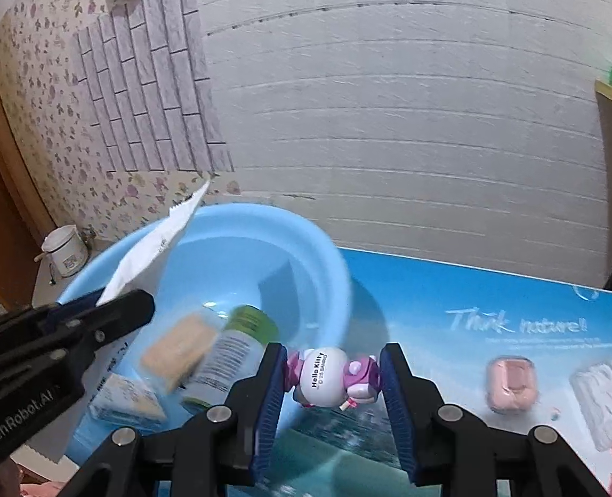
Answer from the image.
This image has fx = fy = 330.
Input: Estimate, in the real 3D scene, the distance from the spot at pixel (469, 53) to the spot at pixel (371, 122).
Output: It comes to 27.4 cm.
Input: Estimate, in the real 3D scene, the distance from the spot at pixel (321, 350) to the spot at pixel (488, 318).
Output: It comes to 23.2 cm.
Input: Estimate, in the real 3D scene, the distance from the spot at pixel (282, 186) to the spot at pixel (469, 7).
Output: It comes to 65.7 cm.
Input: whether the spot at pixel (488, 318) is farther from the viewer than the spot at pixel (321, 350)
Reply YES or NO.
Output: YES
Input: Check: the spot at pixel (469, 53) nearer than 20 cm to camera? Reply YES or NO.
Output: NO
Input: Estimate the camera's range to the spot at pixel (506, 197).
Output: Looks like 65.9 cm.
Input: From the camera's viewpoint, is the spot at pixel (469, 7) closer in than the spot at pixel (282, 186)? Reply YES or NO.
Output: YES
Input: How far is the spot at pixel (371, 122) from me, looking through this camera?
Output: I'd say 68.8 cm.
